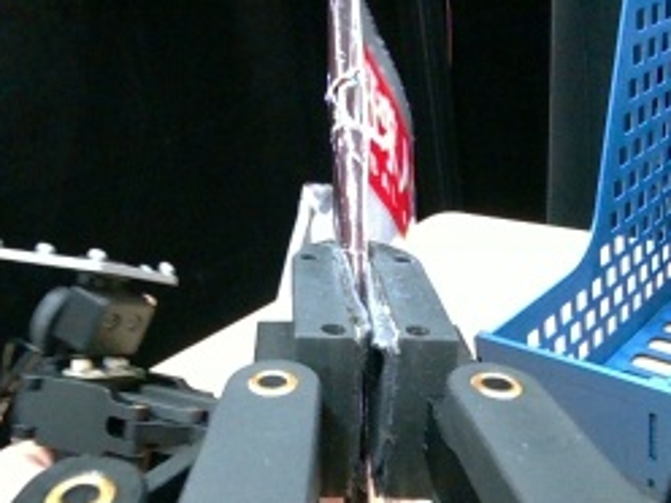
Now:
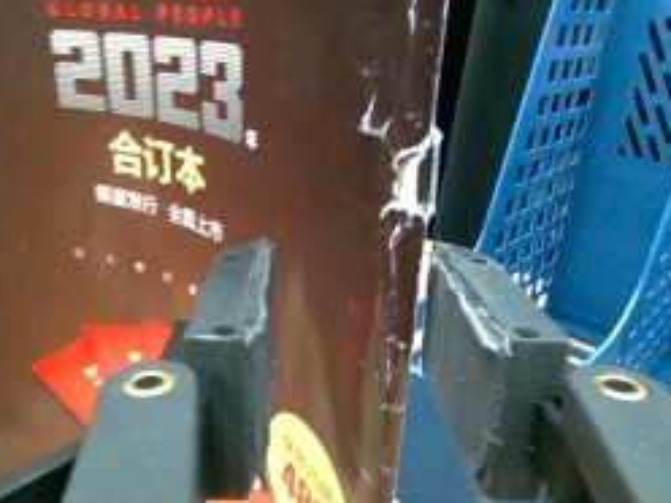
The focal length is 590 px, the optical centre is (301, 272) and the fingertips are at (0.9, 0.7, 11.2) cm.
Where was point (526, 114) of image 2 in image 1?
[618, 100]
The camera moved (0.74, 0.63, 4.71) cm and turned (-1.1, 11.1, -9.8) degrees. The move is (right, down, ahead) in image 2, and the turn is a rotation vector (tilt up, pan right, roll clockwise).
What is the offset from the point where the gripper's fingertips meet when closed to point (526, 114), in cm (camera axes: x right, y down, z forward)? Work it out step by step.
In image 1: (618, 100)
Lens distortion: small
Without the rotation = (618, 100) rotated by (1.1, -11.1, 9.8) degrees = (507, 145)
Disparity in y = 145 − 114 = 31 px
Pixels from centre = 145 − 272 = -127 px
Depth = (focal length × move down − pixels from centre × move ahead) / disparity = (590 × 0.63 − (-127) × 4.71) / 31 = (371.7 − (-598.17)) / 31 = 969.87 / 31 = 31.3 cm
Right of the camera = (x − centre x) × depth / focal length = (526 − 301) × 31.3 / 590 = 11.9 cm
Down from the camera = (y − centre y) × depth / focal length = (114 − 272) × 31.3 / 590 = -8.4 cm
Offset = (right, down, depth) − fingertips = (11.9, -8.4, 31.3) − (0.9, 0.7, 11.2) = (11.0, -9.1, 20.1) cm
Between the fingers? no
